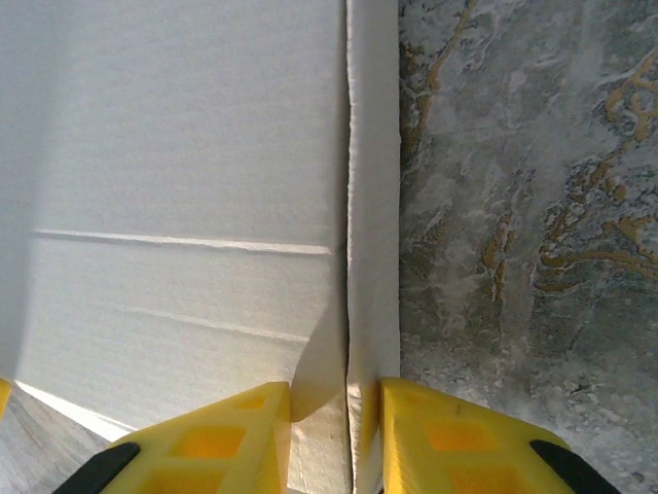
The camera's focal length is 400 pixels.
- depth of point (110, 171)
- approximately 145 millimeters
- Give the depth of the narrow edge strip at (373, 206) relative to the camera.
- approximately 99 millimeters
- Estimate how far point (472, 251) lies from the narrow edge strip at (373, 206) in the physical scene.
- approximately 26 millimeters
- So how much further back is point (104, 192) than point (269, 280), then?
- approximately 37 millimeters
- is point (34, 470) closer than 500 millimeters to the camera
- yes
- What depth does the camera see point (472, 251) at?
- approximately 98 millimeters
